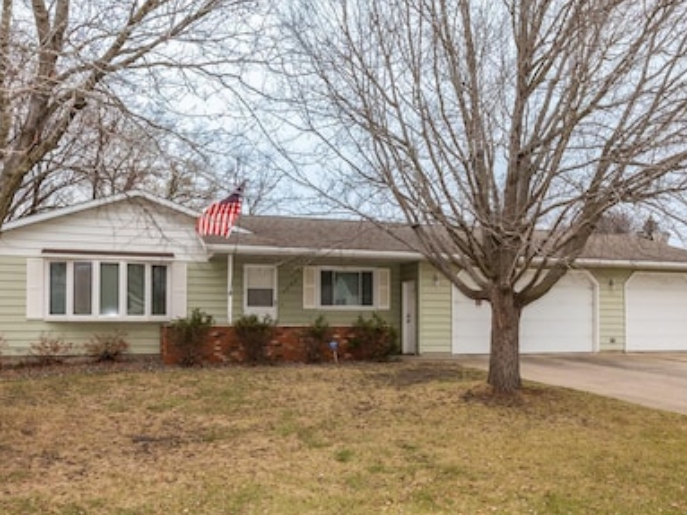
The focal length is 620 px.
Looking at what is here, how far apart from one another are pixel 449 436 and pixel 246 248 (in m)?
7.60

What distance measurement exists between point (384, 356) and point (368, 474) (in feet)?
27.8

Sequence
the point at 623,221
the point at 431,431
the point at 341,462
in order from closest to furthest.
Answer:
the point at 341,462 → the point at 431,431 → the point at 623,221

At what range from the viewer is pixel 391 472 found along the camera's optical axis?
19.2ft

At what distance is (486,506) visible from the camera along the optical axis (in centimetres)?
495

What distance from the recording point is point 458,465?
6.08 m

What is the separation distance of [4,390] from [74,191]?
1284 cm

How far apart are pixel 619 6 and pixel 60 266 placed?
1132 cm

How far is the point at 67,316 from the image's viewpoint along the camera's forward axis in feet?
42.6

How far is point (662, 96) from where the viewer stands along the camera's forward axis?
7.27 meters

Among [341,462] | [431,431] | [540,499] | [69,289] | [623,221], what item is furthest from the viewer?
[69,289]

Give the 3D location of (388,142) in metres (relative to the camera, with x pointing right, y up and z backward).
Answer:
(0.59, 1.54, -8.53)

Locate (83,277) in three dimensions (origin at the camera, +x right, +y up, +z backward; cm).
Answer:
(-567, -44, -1323)

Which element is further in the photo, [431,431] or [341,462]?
[431,431]

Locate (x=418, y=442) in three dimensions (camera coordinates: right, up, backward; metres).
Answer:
(0.85, -2.10, -6.95)

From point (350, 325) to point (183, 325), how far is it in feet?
13.0

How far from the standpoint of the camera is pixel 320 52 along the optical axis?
8684 millimetres

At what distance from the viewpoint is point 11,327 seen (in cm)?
1273

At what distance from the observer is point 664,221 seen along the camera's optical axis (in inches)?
301

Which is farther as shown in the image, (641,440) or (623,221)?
(623,221)

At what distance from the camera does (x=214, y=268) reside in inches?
564

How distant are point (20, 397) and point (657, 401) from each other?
9671 mm

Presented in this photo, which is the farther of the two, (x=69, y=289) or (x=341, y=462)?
(x=69, y=289)
